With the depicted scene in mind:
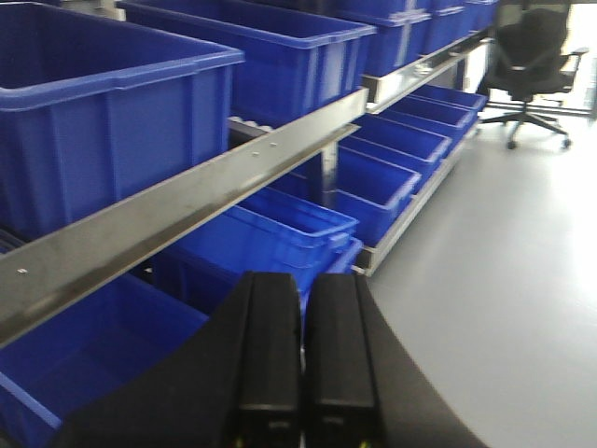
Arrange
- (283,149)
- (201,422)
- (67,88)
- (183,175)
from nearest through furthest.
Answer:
(201,422), (67,88), (183,175), (283,149)

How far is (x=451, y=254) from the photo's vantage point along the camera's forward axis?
77.41 inches

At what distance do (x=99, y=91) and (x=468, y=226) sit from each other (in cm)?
201.6

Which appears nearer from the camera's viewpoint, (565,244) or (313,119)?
(313,119)

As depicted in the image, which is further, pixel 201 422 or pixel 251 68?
pixel 251 68

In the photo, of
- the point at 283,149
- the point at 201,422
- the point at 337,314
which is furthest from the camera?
the point at 283,149

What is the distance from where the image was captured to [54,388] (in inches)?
40.96

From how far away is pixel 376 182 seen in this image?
5.806ft

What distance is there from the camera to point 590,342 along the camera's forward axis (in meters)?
1.479

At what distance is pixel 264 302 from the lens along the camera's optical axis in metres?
0.103

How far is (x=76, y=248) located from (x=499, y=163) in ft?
9.429

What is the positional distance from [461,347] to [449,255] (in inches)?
21.38

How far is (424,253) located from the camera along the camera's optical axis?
1982 millimetres

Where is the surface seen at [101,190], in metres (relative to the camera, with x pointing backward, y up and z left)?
(-0.537, 0.015, 0.217)

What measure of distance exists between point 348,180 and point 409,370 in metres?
1.756

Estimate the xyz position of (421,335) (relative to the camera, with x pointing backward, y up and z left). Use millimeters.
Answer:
(-1558, -446, -452)

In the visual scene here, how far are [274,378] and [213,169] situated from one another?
62.0 cm

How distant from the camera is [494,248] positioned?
1.997 meters

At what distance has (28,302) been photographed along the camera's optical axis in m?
0.466

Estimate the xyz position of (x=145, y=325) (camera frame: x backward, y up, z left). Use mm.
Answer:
(-1120, -296, 345)

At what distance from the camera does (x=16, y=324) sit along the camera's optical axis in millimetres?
458

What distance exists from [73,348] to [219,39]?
2.635 feet

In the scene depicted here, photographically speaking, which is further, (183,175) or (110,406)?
(183,175)
